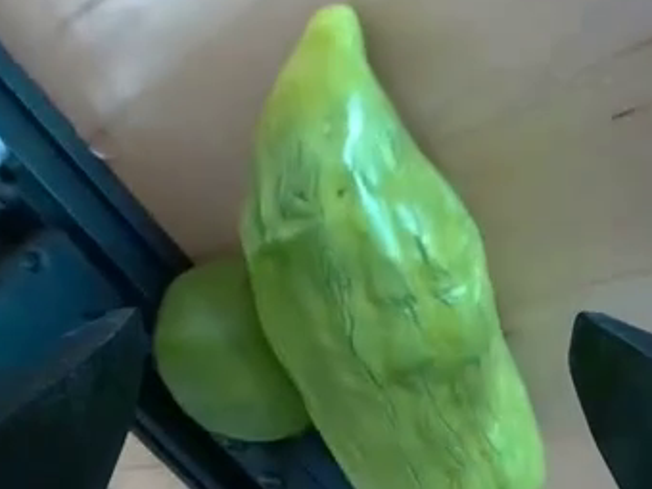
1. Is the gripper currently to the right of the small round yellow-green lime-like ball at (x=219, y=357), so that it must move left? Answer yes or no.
yes
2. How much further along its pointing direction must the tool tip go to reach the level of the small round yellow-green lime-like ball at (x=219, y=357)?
The small round yellow-green lime-like ball at (x=219, y=357): 36 mm.
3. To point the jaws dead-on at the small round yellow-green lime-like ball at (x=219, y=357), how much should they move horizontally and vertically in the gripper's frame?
The alignment correction needed for the small round yellow-green lime-like ball at (x=219, y=357) in the tool frame is 25 mm to the left and 26 mm down.
